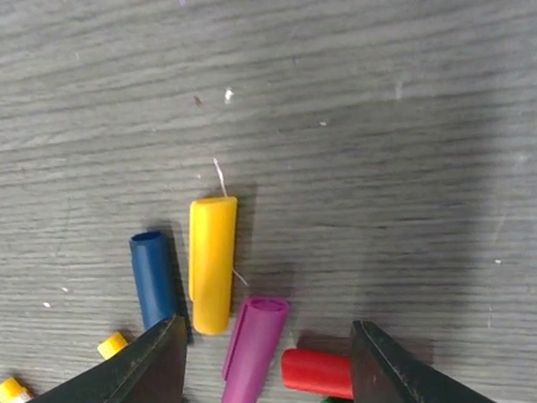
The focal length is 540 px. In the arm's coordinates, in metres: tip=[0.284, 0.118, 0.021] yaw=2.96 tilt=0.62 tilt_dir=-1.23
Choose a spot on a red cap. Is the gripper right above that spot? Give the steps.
Red cap: at (315, 372)
Spot straight below the gripper: (266, 329)
Gap right in the picture ≈ 0.014 m
Gap up in the picture ≈ -0.012 m
Picture right, in the arm's axes = (cos(yaw), sin(yaw)) = (cos(2.96), sin(2.96)) = (-0.984, 0.181)
Picture up, in the arm's axes = (-sin(yaw), cos(yaw)) = (-0.181, -0.984)
Move = gap right · picture right + gap up · picture up = 0.014 · (-0.984, 0.181) + (-0.012) · (-0.181, -0.984) = (-0.012, 0.014) m
Goal = tip + move = (0.284, 0.118) + (-0.012, 0.014) = (0.272, 0.132) m
Distance to move = √((-0.012)² + 0.014²) = 0.018 m
Lined up (within 0.02 m)? 0.018 < 0.02, so yes
